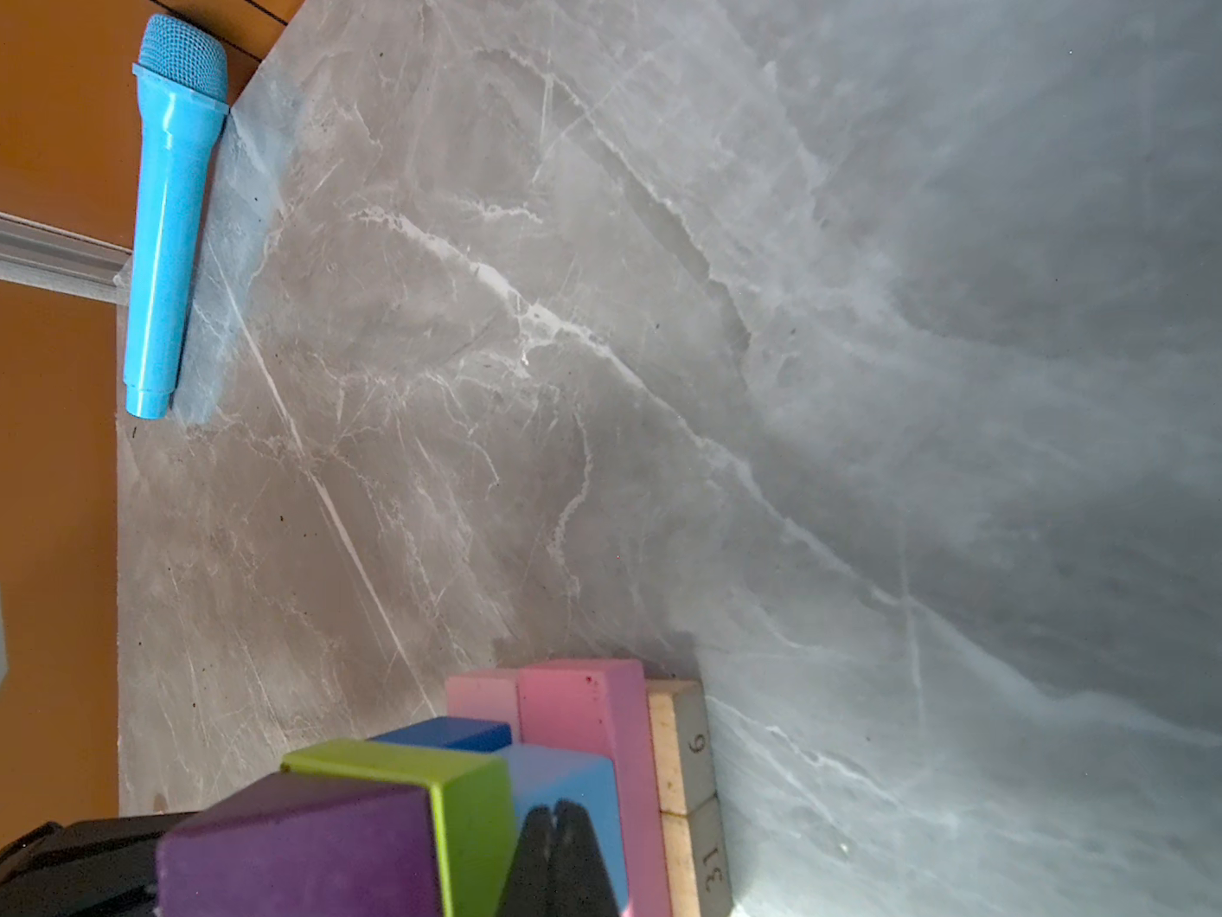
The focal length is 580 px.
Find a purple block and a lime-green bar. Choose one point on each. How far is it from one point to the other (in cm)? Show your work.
Purple block: at (301, 902), depth ≈ 8.8 cm
Lime-green bar: at (468, 780), depth ≈ 9.6 cm
Gap in the image plane ≈ 2.8 cm
Depth gap = 9.6 - 8.8 = 0.8 cm
Distance = √(gap in the image plane² + depth gap²) = √(2.8² + 0.8²) = 2.9 cm
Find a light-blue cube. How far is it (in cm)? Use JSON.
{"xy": [554, 776], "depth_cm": 11.6}
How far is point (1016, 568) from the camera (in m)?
0.102
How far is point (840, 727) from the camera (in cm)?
12.1
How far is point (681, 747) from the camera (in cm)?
13.2
